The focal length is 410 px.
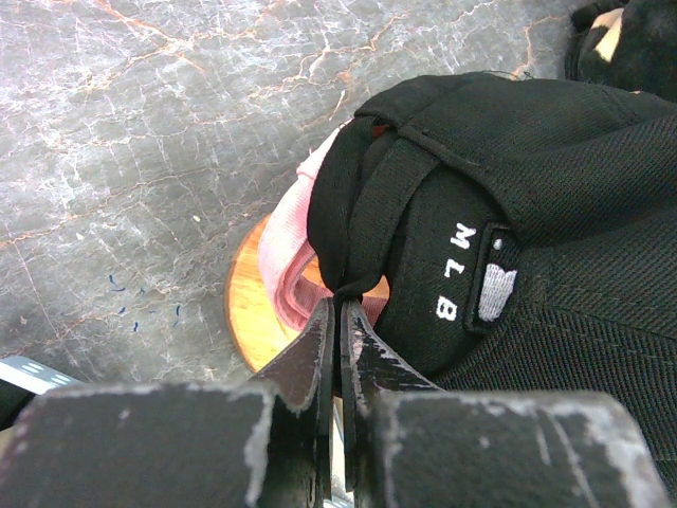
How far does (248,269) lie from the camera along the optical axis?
0.285m

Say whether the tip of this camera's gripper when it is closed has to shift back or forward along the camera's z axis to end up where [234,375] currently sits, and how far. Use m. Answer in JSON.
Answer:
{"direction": "forward", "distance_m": 0.146}

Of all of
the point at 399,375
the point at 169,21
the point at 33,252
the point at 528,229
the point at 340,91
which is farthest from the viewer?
the point at 340,91

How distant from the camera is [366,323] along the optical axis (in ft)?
0.376

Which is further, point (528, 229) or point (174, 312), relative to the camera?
point (174, 312)

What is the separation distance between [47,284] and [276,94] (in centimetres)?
21.0

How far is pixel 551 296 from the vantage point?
3.78 inches

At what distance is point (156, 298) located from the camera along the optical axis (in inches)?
10.92

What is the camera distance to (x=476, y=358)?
10.7 cm

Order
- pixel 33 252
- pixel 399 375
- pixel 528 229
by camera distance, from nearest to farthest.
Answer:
pixel 399 375
pixel 528 229
pixel 33 252

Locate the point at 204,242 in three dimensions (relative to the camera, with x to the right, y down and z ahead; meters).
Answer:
(-0.101, -0.007, 0.295)

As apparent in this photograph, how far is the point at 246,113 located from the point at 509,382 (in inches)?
11.11

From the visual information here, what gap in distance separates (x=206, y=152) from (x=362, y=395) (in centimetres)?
27.4

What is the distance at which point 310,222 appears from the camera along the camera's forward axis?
0.140 meters

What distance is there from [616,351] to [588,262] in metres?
0.021

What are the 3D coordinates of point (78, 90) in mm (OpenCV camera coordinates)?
(-175, -107, 268)

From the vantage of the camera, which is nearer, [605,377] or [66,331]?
[605,377]

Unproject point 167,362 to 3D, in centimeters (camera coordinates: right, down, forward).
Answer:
(-12.0, 7.4, 27.7)

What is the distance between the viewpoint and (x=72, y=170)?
0.262 m

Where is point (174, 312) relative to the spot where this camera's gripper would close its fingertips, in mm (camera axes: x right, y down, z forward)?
(-115, 22, 133)

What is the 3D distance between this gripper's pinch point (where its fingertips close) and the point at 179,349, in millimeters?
178

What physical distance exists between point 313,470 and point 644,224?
0.091 meters

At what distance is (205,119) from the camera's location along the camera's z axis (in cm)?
30.4

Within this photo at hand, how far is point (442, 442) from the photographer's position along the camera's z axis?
0.100ft

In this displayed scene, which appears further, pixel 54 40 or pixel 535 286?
pixel 54 40

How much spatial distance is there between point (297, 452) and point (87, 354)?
0.263 m

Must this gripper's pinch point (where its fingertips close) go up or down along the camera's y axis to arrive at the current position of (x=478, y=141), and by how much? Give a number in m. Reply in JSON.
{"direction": "up", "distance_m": 0.050}
